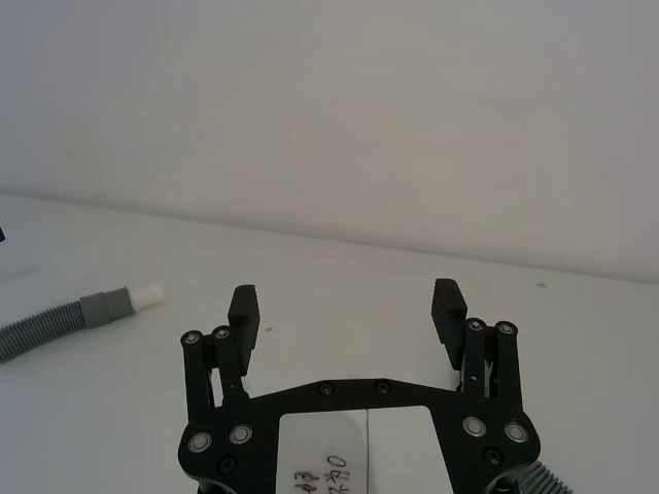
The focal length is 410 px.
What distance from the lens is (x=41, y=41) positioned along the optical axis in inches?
17.09

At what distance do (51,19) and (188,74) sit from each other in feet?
0.51

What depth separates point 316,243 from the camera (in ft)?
1.55

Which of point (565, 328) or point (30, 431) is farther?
point (565, 328)

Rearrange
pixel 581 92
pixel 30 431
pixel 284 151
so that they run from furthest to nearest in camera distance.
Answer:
pixel 284 151
pixel 581 92
pixel 30 431

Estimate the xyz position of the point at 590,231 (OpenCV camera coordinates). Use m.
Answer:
(0.257, -0.016, 0.398)

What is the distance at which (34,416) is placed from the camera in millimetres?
278

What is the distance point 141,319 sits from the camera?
0.36 metres

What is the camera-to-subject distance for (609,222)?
1.279 ft

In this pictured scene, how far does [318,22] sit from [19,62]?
0.35m

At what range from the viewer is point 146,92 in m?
0.44

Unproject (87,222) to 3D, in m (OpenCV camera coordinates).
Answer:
(-0.301, -0.030, 0.494)

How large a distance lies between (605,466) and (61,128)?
2.035ft

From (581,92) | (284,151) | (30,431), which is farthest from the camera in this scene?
(284,151)

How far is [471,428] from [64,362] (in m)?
0.33

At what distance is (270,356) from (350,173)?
20.9 cm

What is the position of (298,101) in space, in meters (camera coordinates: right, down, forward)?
(-0.034, -0.146, 0.405)

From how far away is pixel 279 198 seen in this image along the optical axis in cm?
47.4

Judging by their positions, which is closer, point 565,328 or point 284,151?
point 565,328

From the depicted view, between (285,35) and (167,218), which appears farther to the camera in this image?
(167,218)

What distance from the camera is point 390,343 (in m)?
0.34

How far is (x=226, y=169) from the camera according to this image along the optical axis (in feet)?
1.54

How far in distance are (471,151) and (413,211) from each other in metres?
0.09
